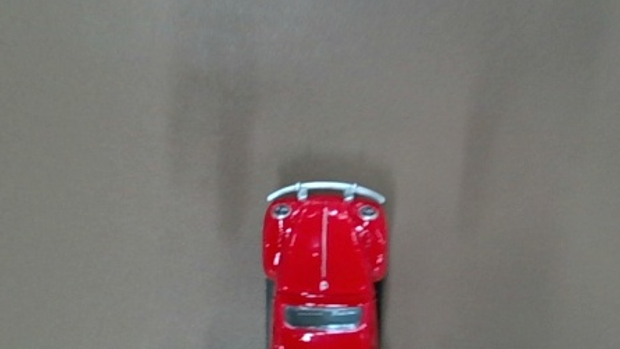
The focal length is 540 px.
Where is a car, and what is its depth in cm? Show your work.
Location: (325, 233)
Edge pixels: (267, 329), (380, 330)
Apparent span = √((380 − 267)² + (330 − 329)²) = 113 px
True span ≈ 4.0 cm
Distance from the camera = focal length × true span ÷ apparent span = 540 × 4.0 ÷ 113 = 19.1 cm
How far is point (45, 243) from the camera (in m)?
0.212
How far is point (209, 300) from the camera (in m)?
0.216
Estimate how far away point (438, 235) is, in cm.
21.5
